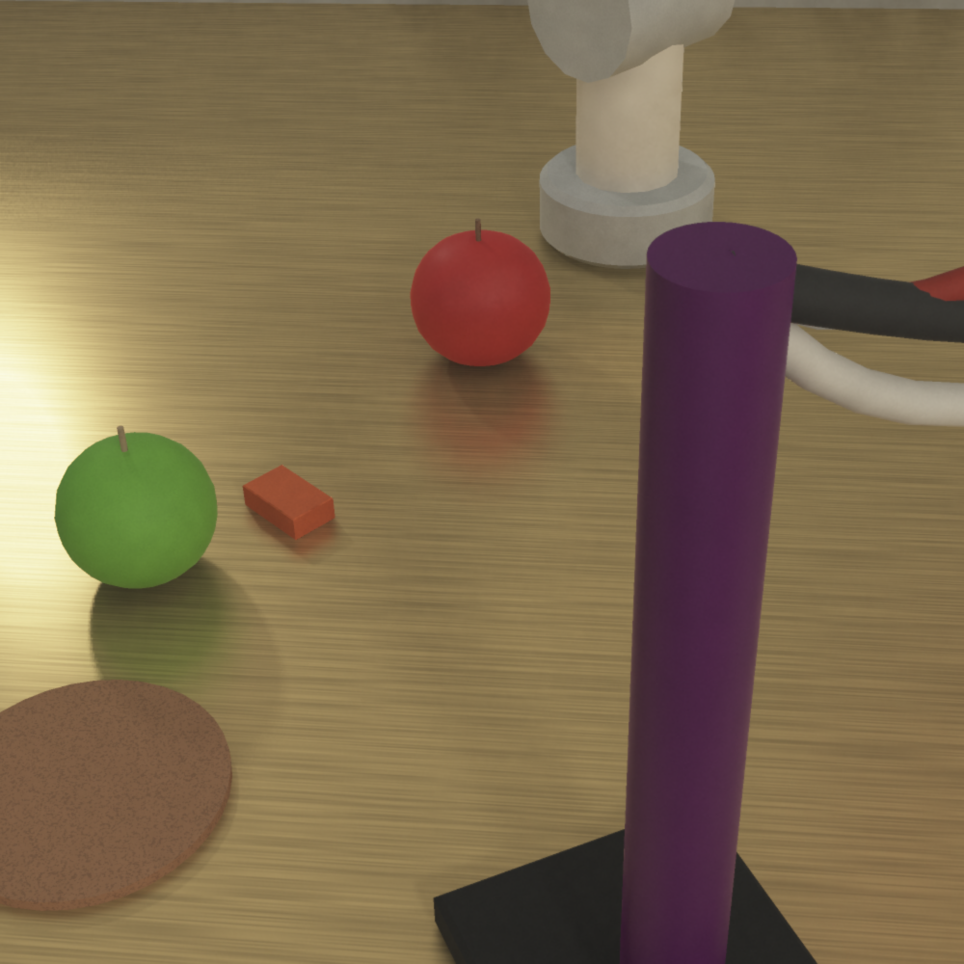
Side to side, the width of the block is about 2.3 cm.
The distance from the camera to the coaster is 51.2 cm.
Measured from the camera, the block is 62.5 cm away.
